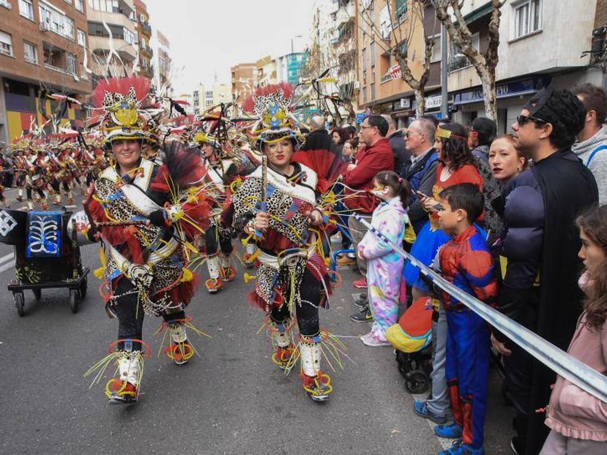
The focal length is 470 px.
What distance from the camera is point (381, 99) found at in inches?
1218

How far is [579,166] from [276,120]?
1966 millimetres

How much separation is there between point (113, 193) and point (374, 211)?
2433mm

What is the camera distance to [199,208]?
11.9 ft

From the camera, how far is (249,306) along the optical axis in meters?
5.66

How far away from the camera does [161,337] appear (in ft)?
15.7

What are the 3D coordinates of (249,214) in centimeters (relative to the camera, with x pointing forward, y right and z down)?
(347, -40, -9)

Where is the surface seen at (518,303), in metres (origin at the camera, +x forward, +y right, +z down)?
(2.46, 1.11, 0.39)

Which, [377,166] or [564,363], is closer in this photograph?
[564,363]

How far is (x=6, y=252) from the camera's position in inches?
339

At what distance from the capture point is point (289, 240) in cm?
349

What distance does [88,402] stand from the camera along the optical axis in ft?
11.5

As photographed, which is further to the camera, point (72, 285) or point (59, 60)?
point (59, 60)

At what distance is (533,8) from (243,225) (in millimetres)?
14466

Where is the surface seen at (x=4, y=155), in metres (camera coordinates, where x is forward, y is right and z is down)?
(15.14, -9.74, -2.35)

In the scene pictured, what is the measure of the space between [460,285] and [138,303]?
232cm

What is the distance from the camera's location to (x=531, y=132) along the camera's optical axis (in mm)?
2499

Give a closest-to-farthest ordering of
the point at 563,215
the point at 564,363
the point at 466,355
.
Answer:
1. the point at 564,363
2. the point at 563,215
3. the point at 466,355

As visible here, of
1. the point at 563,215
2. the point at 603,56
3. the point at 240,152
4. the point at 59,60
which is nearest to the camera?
the point at 563,215

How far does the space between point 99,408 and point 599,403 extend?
3.15 meters

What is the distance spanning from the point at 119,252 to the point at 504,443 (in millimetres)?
2919

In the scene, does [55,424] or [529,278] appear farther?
[55,424]

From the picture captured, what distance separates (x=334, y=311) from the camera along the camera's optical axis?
5.41 metres
